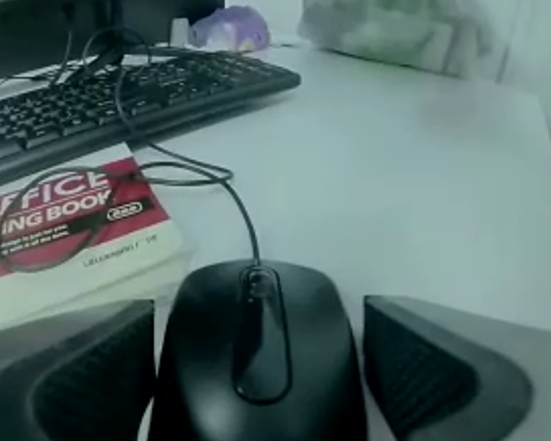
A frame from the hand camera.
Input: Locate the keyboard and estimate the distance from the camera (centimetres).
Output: column 11, row 144, 15 cm
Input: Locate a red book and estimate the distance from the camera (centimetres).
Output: column 31, row 227, 12 cm
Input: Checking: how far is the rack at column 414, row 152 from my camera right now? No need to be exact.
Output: not in this picture
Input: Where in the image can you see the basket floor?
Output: not visible
